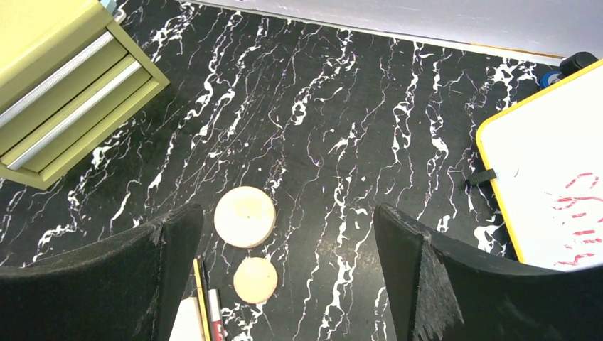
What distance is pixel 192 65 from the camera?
55.6 cm

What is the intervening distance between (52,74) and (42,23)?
62 mm

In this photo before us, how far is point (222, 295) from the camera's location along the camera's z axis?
1.370 feet

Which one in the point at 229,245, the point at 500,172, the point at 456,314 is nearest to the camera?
the point at 456,314

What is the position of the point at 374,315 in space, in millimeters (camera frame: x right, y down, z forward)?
(91, 178, 385)

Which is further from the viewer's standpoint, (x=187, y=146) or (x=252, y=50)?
(x=252, y=50)

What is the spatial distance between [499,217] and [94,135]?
630 millimetres

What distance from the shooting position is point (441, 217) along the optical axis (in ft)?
1.35

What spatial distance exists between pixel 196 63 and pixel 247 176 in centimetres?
24.6

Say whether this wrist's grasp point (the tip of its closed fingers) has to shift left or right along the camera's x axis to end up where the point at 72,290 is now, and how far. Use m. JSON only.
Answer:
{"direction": "left", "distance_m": 0.041}

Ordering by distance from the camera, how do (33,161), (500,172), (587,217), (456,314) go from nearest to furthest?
(456,314), (587,217), (500,172), (33,161)

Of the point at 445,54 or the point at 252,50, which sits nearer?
the point at 445,54

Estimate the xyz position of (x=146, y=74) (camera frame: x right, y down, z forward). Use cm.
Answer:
(-26.2, -16.7, 51.6)

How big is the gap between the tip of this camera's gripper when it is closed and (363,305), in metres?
0.30

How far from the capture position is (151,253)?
0.324 feet

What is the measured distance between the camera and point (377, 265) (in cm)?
40.4

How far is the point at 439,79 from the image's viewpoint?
1.576 ft

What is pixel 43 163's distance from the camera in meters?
0.49

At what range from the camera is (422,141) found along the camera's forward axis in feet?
1.48

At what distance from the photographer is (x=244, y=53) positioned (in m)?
0.55

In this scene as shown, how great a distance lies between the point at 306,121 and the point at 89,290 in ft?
1.43

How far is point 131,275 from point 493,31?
57.7 cm

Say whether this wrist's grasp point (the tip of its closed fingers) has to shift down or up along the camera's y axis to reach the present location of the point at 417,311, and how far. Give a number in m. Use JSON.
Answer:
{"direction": "down", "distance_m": 0.025}

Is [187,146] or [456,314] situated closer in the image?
[456,314]

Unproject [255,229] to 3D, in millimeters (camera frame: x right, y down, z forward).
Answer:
(-65, 77, 430)

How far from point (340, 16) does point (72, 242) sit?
574mm

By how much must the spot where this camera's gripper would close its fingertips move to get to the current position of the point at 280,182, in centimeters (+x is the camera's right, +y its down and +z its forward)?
(-2.4, -0.5, 31.1)
